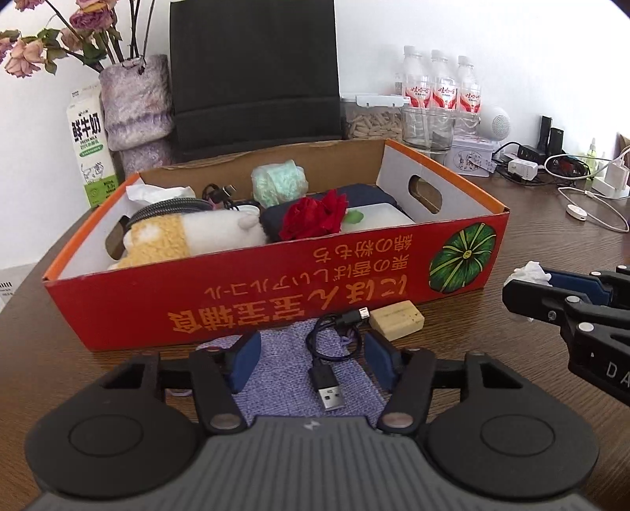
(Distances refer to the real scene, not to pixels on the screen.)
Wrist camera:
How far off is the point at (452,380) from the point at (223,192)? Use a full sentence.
The Euclidean distance from the point at (223,192) to the point at (452,380) measures 0.246 meters.

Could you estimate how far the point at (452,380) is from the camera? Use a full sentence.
The point at (452,380) sits 0.086 meters from the camera.

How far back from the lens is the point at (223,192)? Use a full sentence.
The camera sees the point at (223,192) at a depth of 0.264 meters.

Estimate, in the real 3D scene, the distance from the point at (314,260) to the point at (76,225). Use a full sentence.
Measured in 3D, the distance from the point at (314,260) to the point at (76,225) is 0.477 meters.

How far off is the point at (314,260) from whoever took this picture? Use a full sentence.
From where the picture was taken, the point at (314,260) is about 0.160 meters away.

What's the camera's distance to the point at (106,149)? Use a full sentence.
Seen from the camera, the point at (106,149) lies at a depth of 0.402 meters.

